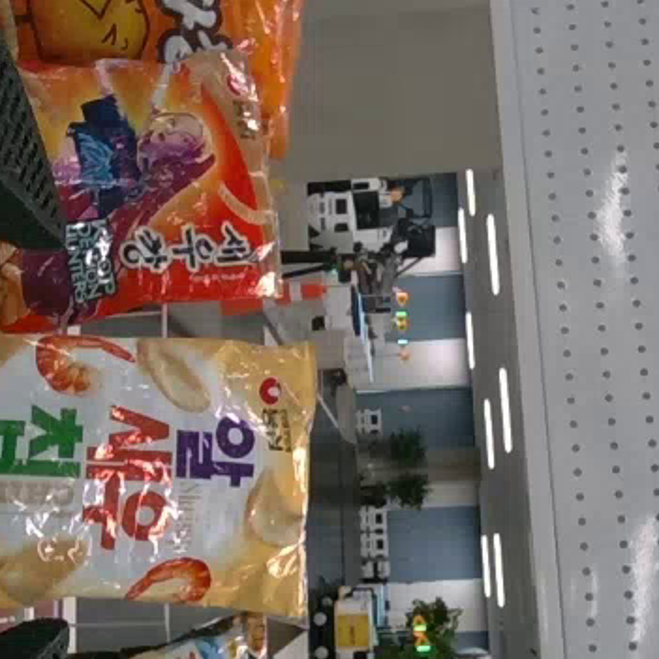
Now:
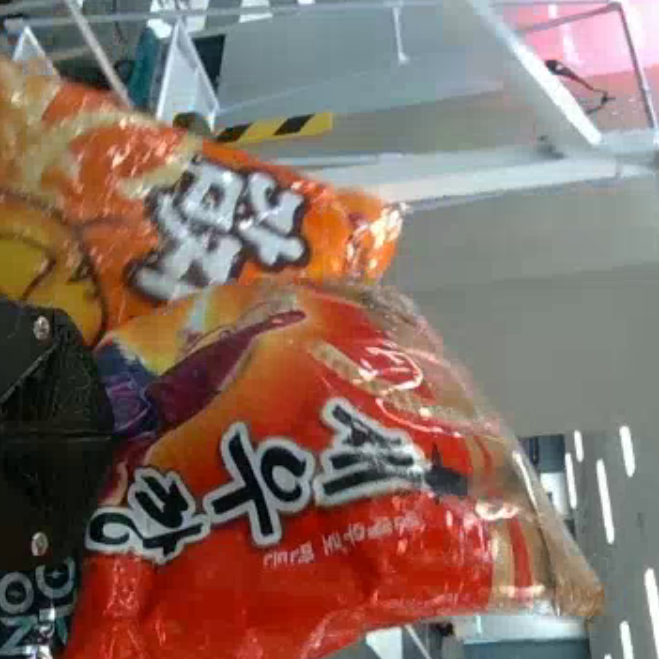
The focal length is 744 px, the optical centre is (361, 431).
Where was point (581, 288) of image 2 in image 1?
[467, 31]
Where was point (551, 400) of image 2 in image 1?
[438, 145]
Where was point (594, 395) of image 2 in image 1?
[476, 140]
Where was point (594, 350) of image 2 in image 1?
[477, 95]
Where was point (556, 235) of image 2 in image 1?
out of view
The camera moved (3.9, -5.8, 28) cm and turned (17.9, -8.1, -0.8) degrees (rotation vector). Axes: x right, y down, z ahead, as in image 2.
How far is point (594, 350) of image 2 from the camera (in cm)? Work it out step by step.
Match in image 1: (477, 95)
Lens distortion: small
With the camera's turn undone = (477, 95) rotated by (-17.9, 8.1, 0.8) degrees = (577, 344)
Disparity in x = 577 - 594 = -17 px
Pixels from centre = 577 - 361 = 216 px
Depth = (focal length * move right - pixels from centre * move ahead) / disparity = (744 * 3.9 - 216 * 28) / (-17) = (2901.6 - 6048) / (-17) = -3146.4 / (-17) = 185.1 cm
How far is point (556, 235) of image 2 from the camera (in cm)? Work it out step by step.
Match in image 1: out of view, so can't triangulate
Estimated depth ~ 168.8 cm
